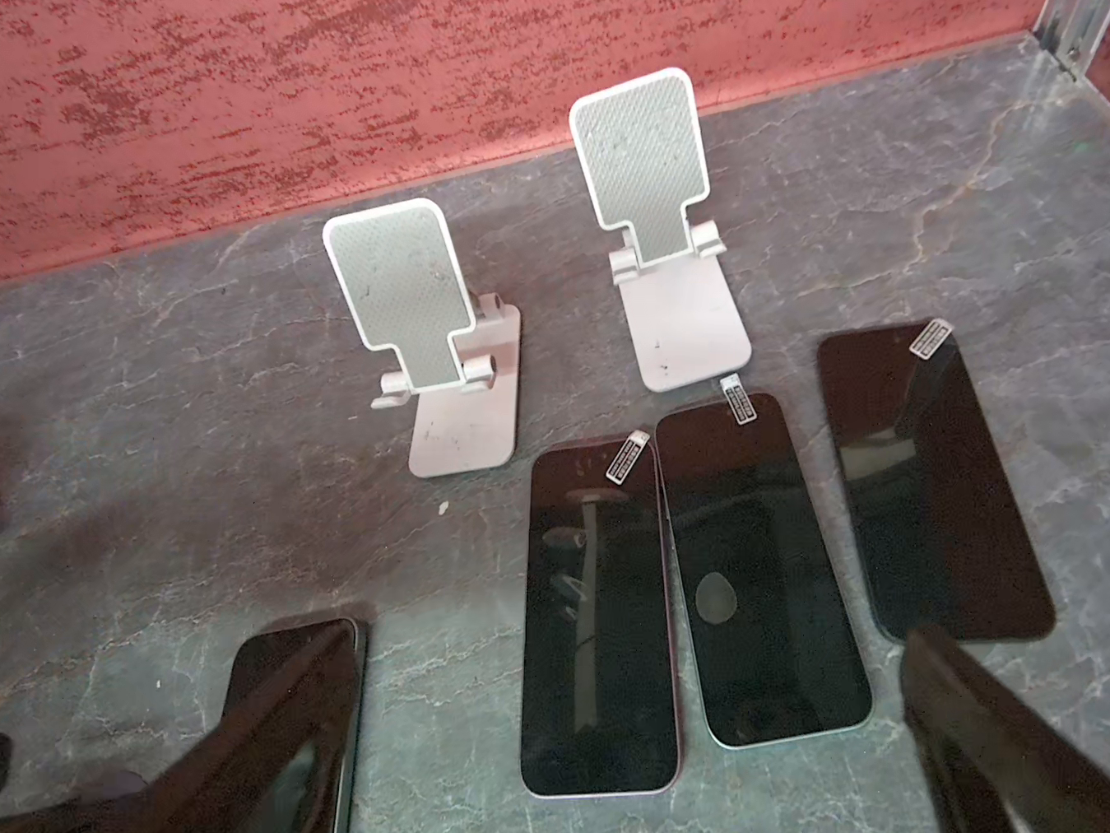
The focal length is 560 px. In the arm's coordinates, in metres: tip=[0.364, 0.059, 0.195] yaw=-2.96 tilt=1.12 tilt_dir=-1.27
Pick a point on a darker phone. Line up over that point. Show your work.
Darker phone: pixel (786, 684)
Spot straight below the gripper: (721, 741)
Error right in the image ≈ 0.029 m
Error up in the image ≈ 0.018 m
Image right, in the arm's axes = (cos(yaw), sin(yaw)) = (cos(-2.96), sin(-2.96)) = (-0.984, -0.181)
Image up, in the arm's axes = (-sin(yaw), cos(yaw)) = (0.181, -0.984)
Move = error right × image right + error up × image up = 0.029 × (-0.984, -0.181) + 0.018 × (0.181, -0.984) = (-0.025, -0.023) m
Target = tip + move = (0.364, 0.059) + (-0.025, -0.023) = (0.339, 0.036) m
Distance to move = √((-0.025)² + (-0.023)²) = 0.034 m
Lined up before the move (within 0.02 m)? 0.034 ≥ 0.02, so no
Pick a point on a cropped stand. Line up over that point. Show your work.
Cropped stand: pixel (391, 245)
Spot straight below the gripper: (721, 741)
Error right in the image ≈ -0.137 m
Error up in the image ≈ 0.191 m
Image right, in the arm's axes = (cos(yaw), sin(yaw)) = (cos(-2.96), sin(-2.96)) = (-0.984, -0.181)
Image up, in the arm's axes = (-sin(yaw), cos(yaw)) = (0.181, -0.984)
Move = error right × image right + error up × image up = -0.137 × (-0.984, -0.181) + 0.191 × (0.181, -0.984) = (0.169, -0.163) m
Target = tip + move = (0.364, 0.059) + (0.169, -0.163) = (0.533, -0.104) m
Distance to move = √(0.169² + (-0.163)²) = 0.235 m
Lined up before the move (within 0.02 m)? 0.235 ≥ 0.02, so no
